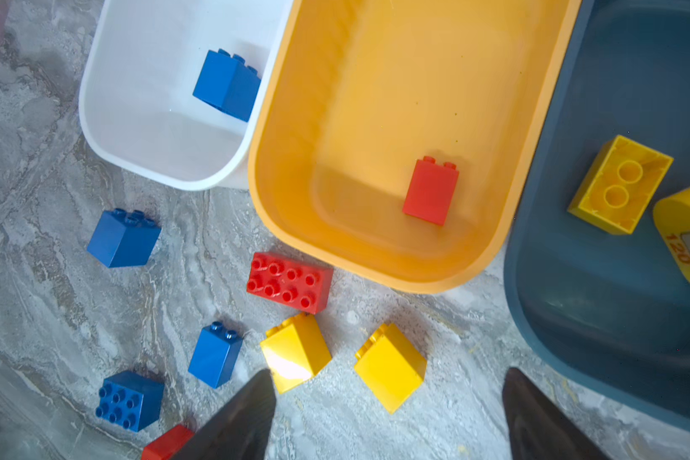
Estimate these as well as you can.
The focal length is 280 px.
**Question:** From the camera's view, which side of the gripper, right or left, is the same side the yellow brick seen at [295, 349] is on?
**Answer:** left

**Question:** If the yellow brick seen at [295, 349] were packed so it is in the same image column as the blue lego seen at [127, 233], would that mean pushing it right?
**Answer:** no

**Question:** If the blue lego seen at [127, 233] slid sideways at a constant speed, which way, right or left, would get it out of the photo later?
**Answer:** right

